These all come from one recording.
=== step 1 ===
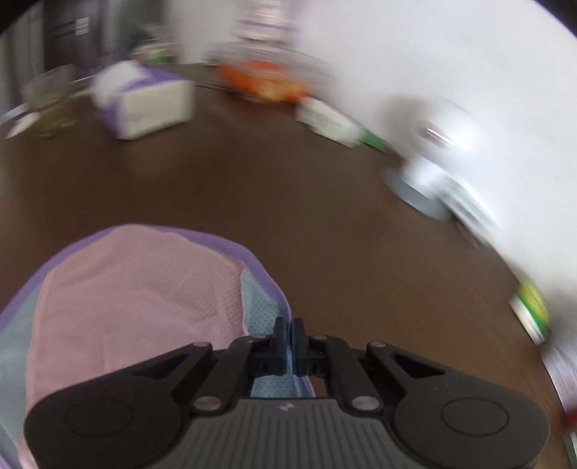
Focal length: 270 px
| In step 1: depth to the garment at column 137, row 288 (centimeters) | 16.7 |
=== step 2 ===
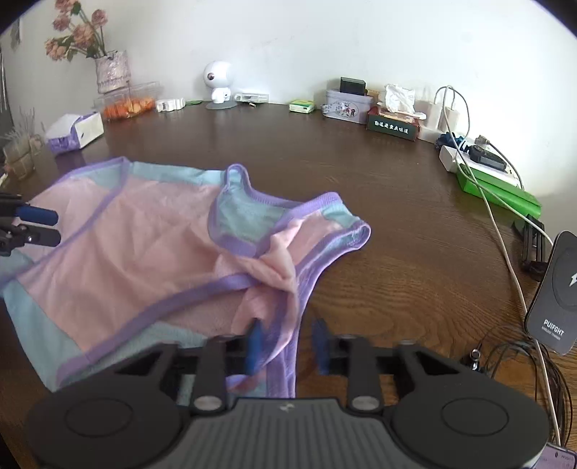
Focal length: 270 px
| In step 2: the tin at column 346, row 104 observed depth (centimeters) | 50.6 |
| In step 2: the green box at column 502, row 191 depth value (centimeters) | 30.6 |
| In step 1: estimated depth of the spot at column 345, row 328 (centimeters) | 18.4 |
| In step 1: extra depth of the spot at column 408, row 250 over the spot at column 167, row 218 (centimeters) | 3.5 |
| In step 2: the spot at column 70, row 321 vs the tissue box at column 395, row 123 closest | spot at column 70, row 321 |
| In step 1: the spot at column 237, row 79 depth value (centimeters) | 39.9 |
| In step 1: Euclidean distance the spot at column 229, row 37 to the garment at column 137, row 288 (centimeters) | 109.8 |
